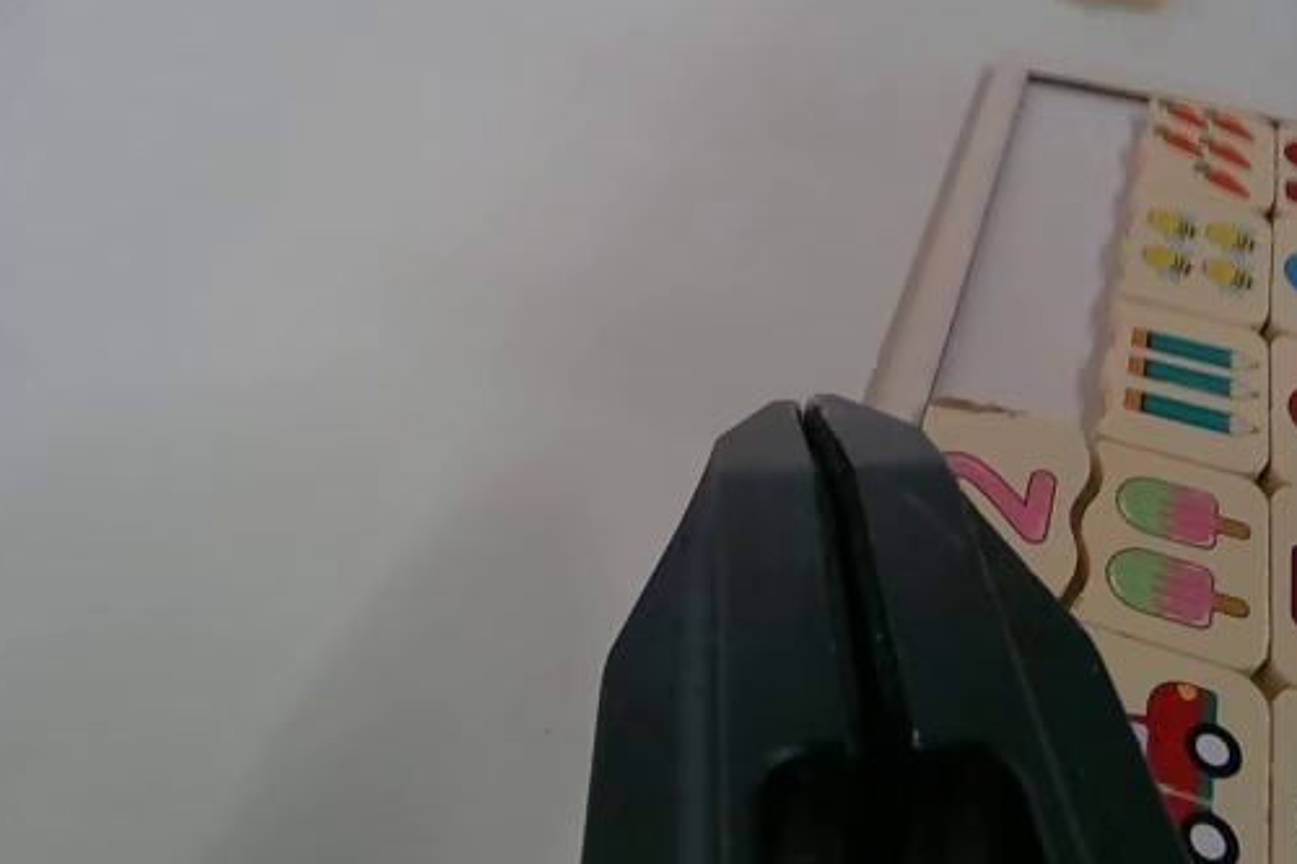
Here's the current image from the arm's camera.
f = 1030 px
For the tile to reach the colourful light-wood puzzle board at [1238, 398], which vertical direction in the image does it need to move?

up

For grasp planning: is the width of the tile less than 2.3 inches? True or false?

true

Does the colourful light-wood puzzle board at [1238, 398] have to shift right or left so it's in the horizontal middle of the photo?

left

